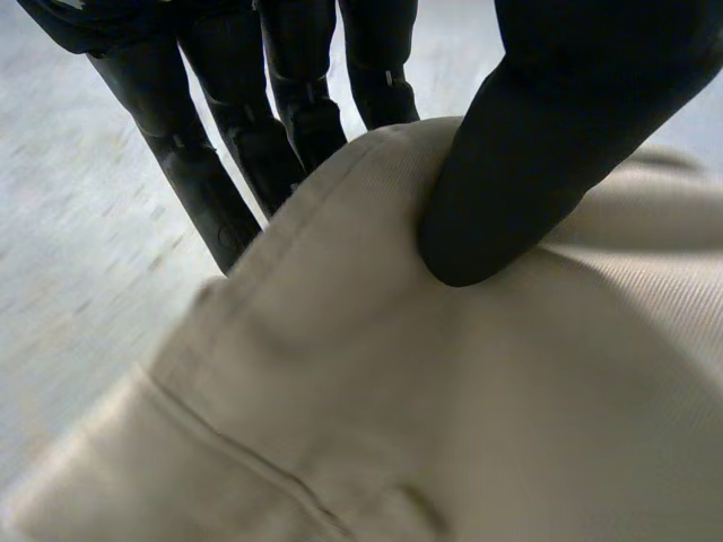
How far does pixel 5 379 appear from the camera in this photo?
19.92 inches

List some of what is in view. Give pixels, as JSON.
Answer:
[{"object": "beige cloth", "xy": [452, 405]}]

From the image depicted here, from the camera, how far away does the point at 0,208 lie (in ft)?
2.197

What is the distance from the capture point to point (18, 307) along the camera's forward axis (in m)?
0.564

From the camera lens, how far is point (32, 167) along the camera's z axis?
72.8 centimetres

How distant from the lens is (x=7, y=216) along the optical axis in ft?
2.168

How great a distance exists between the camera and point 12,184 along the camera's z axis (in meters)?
0.702

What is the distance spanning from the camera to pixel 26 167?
72.8 cm

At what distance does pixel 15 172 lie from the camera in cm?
72.1
